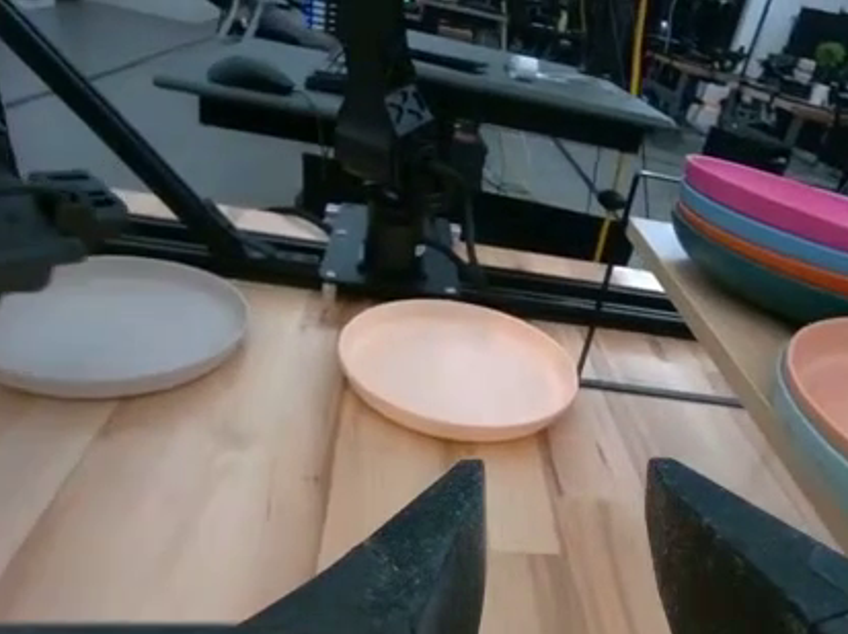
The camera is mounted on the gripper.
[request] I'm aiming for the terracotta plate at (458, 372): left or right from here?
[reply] left
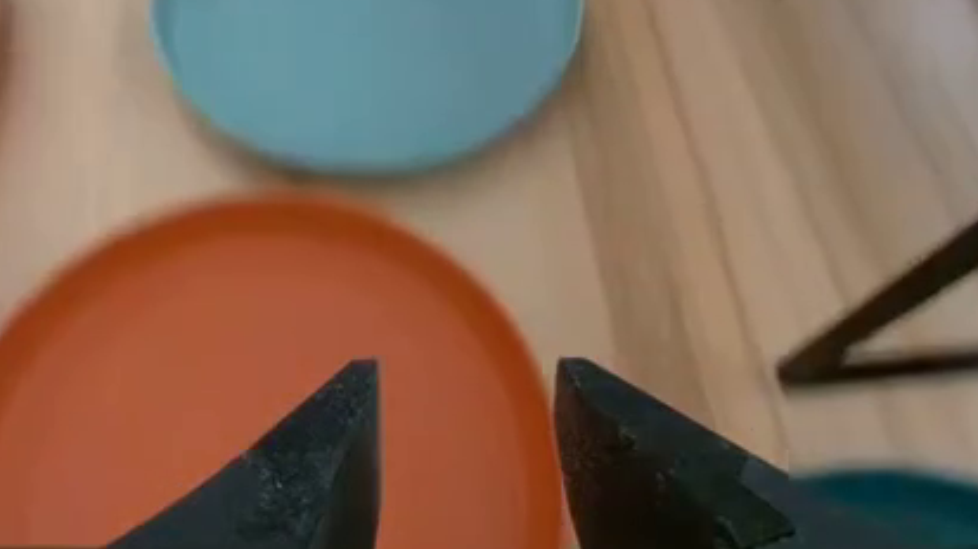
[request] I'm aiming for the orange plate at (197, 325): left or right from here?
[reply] left
